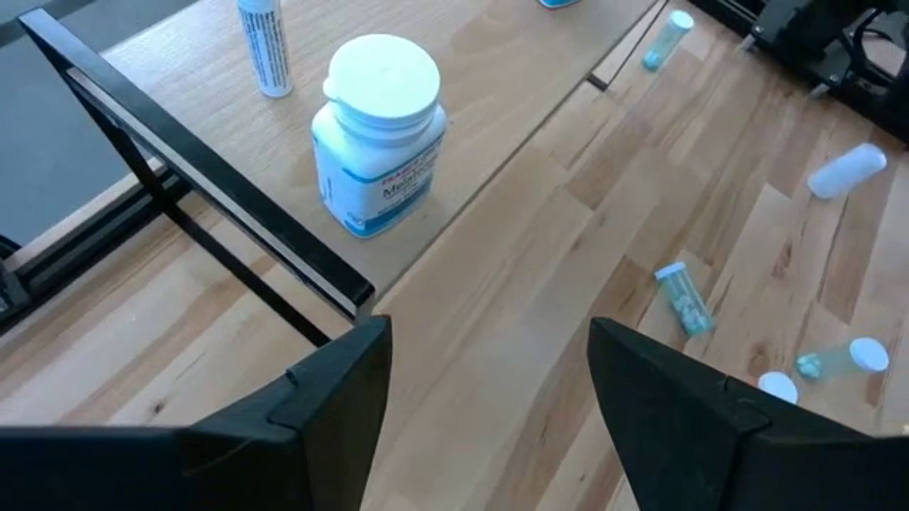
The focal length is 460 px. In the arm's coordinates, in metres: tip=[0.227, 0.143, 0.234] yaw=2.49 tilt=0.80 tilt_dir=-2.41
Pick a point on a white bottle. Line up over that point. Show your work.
White bottle: pixel (379, 121)
Where the gripper would land: (409, 430)
Error right in the picture ≈ -0.033 m
Error up in the picture ≈ 0.079 m
Picture right, in the arm's axes = (cos(yaw), sin(yaw)) = (cos(2.49), sin(2.49)) = (-0.795, 0.606)
Picture up, in the arm's axes = (-sin(yaw), cos(yaw)) = (-0.606, -0.795)
Move = error right × picture right + error up × picture up = -0.033 × (-0.795, 0.606) + 0.079 × (-0.606, -0.795) = (-0.022, -0.083) m
Goal = tip + move = (0.227, 0.143) + (-0.022, -0.083) = (0.205, 0.060) m
Distance to move = √((-0.022)² + (-0.083)²) = 0.086 m
Lined up to begin with (within 0.02 m)? 0.086 ≥ 0.02, so no
